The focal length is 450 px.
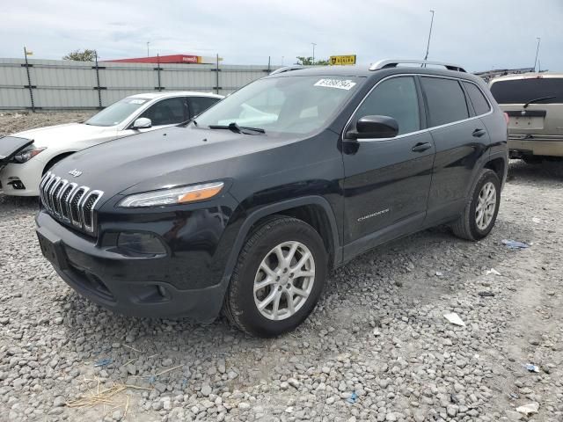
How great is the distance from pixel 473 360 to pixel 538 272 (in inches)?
71.0

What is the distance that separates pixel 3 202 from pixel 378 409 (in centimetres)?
589

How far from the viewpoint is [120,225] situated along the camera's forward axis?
7.81ft

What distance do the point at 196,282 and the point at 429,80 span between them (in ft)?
9.35

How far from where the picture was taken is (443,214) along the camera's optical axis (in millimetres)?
4215

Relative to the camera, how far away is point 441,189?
13.3 feet

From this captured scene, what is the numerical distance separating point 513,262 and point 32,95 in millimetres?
20204

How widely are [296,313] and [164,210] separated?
1.15 metres

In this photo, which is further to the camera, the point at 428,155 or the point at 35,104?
the point at 35,104

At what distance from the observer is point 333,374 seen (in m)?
2.63

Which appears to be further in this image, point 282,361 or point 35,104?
point 35,104

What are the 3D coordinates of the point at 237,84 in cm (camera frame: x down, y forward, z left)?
(-628, 2222, 217)

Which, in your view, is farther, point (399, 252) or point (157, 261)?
point (399, 252)

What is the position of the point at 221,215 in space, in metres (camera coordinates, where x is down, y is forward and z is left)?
(0.03, 2.46, 0.33)

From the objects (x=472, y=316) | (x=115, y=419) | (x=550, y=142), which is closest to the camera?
(x=115, y=419)

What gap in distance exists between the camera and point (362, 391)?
2.49 metres

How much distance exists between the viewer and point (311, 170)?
289cm

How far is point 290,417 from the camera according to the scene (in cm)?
231

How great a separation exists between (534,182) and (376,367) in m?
6.88

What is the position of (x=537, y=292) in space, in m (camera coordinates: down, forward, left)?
(0.68, 3.74, -2.15)

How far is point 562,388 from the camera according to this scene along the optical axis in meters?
2.56

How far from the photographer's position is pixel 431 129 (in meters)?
3.89

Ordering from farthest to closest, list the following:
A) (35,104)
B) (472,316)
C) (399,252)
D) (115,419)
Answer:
(35,104) → (399,252) → (472,316) → (115,419)
